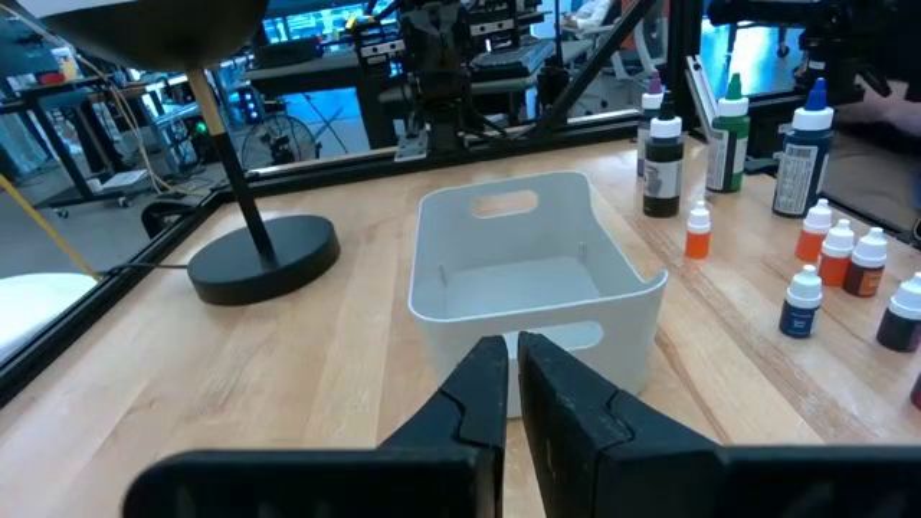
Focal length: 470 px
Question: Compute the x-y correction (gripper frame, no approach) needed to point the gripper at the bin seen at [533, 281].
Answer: right by 48 millimeters / down by 94 millimeters

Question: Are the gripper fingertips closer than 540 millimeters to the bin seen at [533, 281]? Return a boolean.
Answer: true

